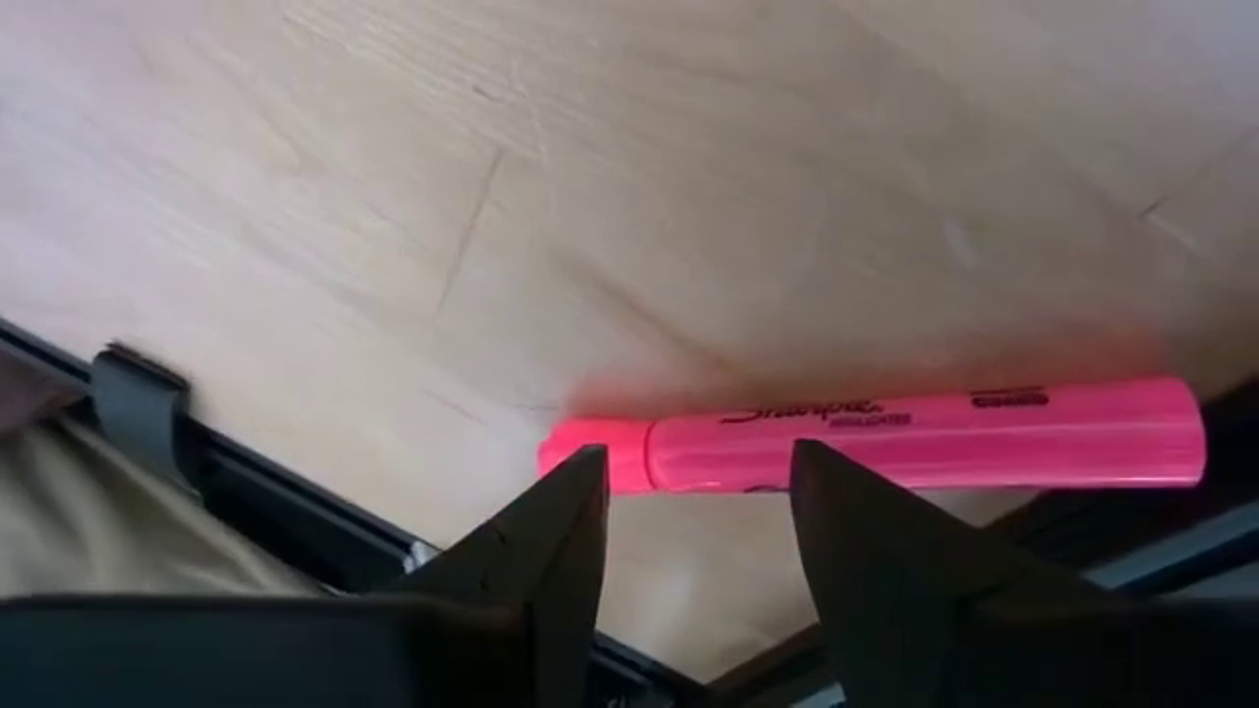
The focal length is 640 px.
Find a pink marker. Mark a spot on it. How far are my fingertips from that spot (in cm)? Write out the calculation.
Where the fingertips would meet: at (693, 465), depth ≈ 10.9 cm
Pink marker: at (886, 443), depth ≈ 11.9 cm
Forward = object depth − fingertip depth = 11.9 − 10.9 = 1.0 cm
Right of the fingertips ≈ 3.7 cm
Down from the fingertips ≈ -0.2 cm
Straight-line distance = √(forward² + right² + down²) = √(1.0² + 3.7² + (-0.2)²) = 3.8 cm
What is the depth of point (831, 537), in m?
0.09
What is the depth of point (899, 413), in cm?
12.0
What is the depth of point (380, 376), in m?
0.18
